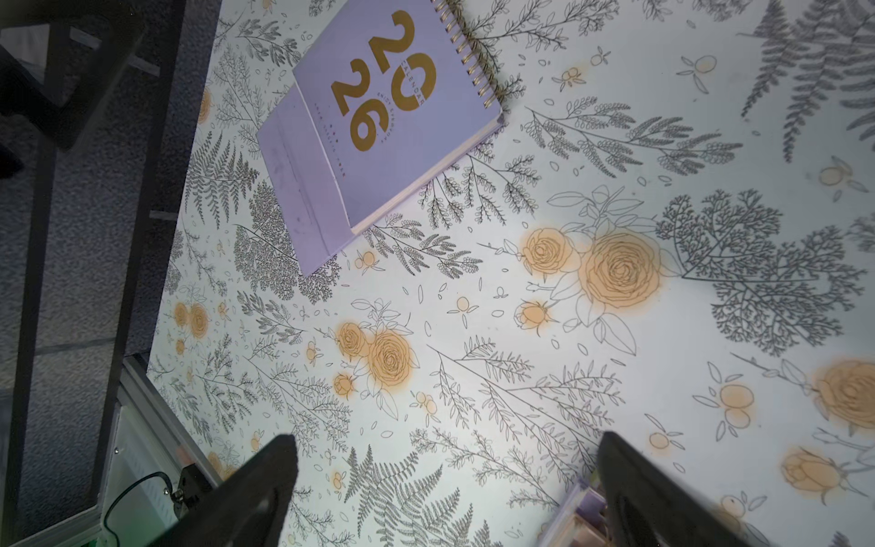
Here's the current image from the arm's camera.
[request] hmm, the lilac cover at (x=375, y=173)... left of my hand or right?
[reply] Looks like left.
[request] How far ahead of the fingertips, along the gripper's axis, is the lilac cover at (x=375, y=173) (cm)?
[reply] The lilac cover at (x=375, y=173) is 19.2 cm ahead.
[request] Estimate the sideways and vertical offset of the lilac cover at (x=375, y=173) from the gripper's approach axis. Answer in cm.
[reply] Move 5.5 cm to the left and 4.6 cm up.
